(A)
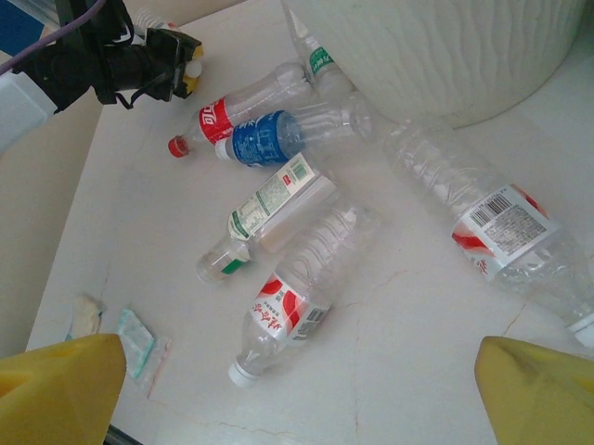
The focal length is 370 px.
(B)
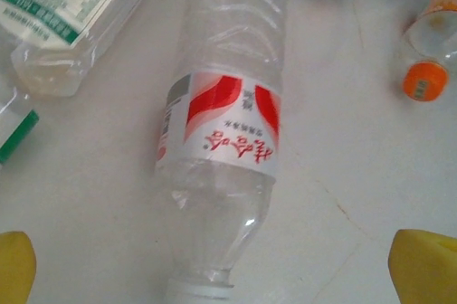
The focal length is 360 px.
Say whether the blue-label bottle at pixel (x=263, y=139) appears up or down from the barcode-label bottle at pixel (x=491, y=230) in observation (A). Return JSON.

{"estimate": "up"}

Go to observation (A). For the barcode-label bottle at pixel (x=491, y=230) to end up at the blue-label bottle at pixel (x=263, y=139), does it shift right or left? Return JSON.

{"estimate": "left"}

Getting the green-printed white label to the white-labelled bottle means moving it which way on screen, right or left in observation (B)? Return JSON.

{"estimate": "right"}

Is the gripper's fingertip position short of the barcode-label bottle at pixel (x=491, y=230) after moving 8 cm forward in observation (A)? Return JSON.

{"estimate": true}

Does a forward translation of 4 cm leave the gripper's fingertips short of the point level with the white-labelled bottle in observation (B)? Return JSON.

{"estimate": true}

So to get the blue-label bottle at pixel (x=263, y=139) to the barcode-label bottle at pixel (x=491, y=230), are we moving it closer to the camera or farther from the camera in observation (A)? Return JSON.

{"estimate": "closer"}

